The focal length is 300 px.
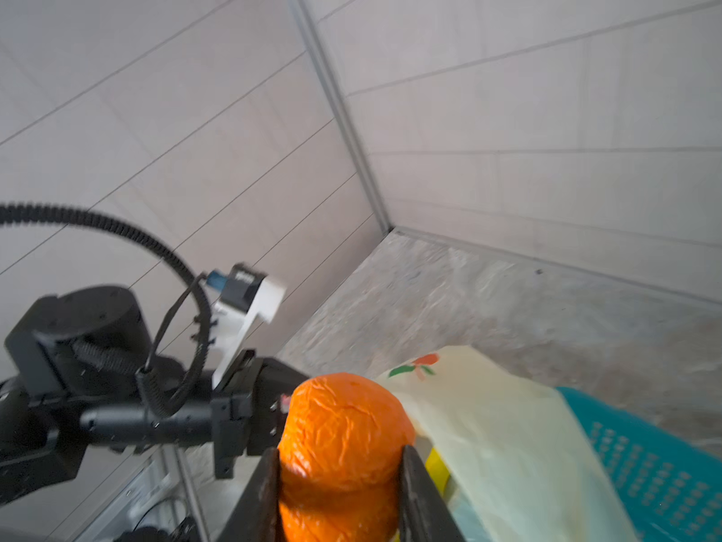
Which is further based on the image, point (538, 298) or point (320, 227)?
point (320, 227)

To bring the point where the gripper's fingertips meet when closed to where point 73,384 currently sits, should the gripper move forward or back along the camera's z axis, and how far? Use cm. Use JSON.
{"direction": "forward", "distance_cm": 10.7}

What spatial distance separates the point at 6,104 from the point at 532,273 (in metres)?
0.86

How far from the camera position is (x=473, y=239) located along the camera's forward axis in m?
0.69

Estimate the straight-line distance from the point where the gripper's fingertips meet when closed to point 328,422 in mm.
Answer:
18

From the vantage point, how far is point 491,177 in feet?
1.83

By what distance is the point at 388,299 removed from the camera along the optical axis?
68.6 cm

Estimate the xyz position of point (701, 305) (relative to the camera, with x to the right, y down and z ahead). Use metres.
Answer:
(0.457, 0.044, 0.432)

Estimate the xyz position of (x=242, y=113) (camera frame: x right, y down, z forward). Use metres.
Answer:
(-0.239, -0.292, 0.608)

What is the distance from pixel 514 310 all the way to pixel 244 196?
575 millimetres

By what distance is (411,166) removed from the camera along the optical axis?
684 millimetres

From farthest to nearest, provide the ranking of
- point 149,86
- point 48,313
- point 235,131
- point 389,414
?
point 235,131, point 149,86, point 48,313, point 389,414

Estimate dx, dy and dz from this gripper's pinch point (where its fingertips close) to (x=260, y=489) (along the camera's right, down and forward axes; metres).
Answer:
(-0.019, -0.005, -0.021)

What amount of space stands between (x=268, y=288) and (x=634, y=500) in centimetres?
41.7

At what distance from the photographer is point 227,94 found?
0.59 meters

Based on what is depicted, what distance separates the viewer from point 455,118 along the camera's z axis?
21.20 inches

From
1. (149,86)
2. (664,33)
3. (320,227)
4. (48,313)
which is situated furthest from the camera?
(320,227)

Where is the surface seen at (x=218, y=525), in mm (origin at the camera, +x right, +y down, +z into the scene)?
(-243, 406, 483)

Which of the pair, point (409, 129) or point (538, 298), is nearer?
point (538, 298)

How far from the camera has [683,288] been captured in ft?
1.47

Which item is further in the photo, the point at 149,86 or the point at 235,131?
the point at 235,131

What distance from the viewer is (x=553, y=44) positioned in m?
0.39

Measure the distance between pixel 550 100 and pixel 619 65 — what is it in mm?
73

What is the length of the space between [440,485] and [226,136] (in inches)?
25.93

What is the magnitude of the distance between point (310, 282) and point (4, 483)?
25.34 inches

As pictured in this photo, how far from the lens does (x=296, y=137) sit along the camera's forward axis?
688 mm

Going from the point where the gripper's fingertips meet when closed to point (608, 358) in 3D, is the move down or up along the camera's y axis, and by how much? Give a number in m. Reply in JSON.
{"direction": "down", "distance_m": 0.059}
